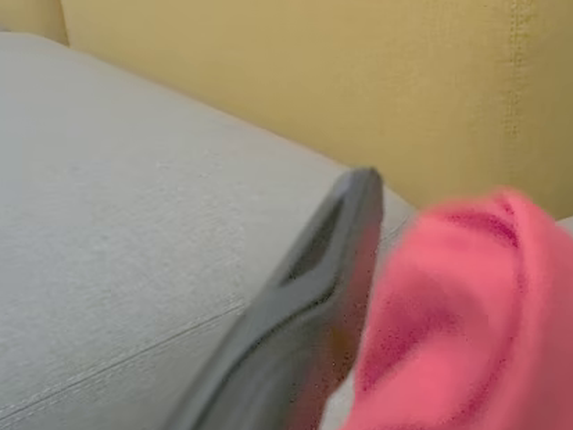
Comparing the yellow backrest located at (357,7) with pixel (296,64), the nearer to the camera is the yellow backrest located at (357,7).
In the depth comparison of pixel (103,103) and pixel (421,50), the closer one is pixel (421,50).
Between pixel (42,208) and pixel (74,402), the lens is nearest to pixel (74,402).
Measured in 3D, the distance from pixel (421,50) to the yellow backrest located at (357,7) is ten centimetres.
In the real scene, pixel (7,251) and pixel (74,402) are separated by fifteen centimetres, point to point.
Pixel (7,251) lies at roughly sixty centimetres from the camera.
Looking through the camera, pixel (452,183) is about sixty-nine centimetres away.
